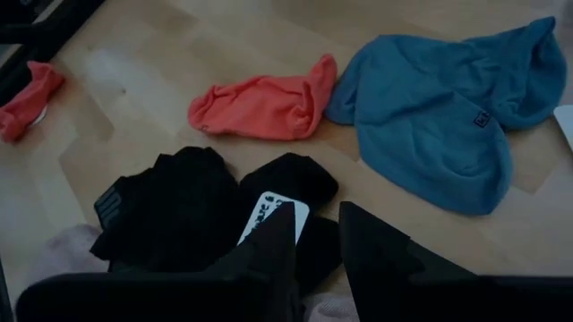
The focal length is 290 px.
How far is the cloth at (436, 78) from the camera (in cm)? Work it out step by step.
Real size ≈ 12.7 cm
Opposite edges: (373, 42), (521, 128)
Size in the image = √((521 − 373)² + (128 − 42)²) = 171 px
Depth = focal length × real size ÷ size in the image = 290 × 12.7 ÷ 171 = 21.5 cm
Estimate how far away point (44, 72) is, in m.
0.43
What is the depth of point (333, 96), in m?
0.24
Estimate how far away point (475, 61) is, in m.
0.21
